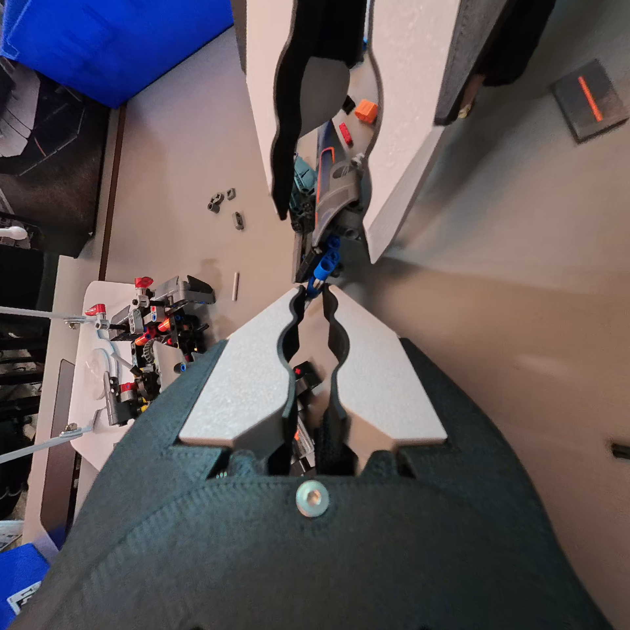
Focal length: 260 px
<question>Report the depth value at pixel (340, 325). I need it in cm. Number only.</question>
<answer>10.1</answer>
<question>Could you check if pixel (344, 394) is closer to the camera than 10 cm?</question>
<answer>yes</answer>
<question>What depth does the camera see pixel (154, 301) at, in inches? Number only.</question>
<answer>8.6</answer>
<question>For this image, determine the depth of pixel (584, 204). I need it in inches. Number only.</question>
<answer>4.6</answer>
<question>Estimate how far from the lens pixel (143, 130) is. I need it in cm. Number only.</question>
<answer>32.4</answer>
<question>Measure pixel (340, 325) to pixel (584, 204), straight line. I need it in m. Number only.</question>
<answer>0.123</answer>
